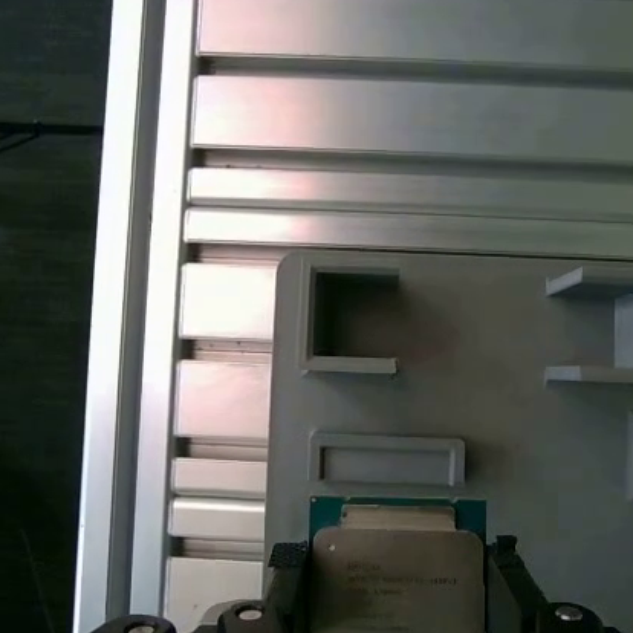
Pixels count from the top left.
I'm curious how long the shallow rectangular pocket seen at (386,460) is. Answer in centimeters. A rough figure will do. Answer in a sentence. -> The longest measurement of the shallow rectangular pocket seen at (386,460) is around 6 cm.
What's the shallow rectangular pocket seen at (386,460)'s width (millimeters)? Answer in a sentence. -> A grasp on the shallow rectangular pocket seen at (386,460) requires a jaw opening of about 18 mm.
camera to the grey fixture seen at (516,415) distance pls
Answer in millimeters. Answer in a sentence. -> In camera coordinates, the grey fixture seen at (516,415) has a depth of 238 mm.
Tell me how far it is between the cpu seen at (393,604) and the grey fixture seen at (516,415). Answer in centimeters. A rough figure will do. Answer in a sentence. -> The straight-line distance between the cpu seen at (393,604) and the grey fixture seen at (516,415) is 11 cm.
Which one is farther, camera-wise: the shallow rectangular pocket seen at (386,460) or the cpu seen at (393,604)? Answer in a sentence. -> When the shallow rectangular pocket seen at (386,460) and the cpu seen at (393,604) are compared by camera distance, the farther is the shallow rectangular pocket.
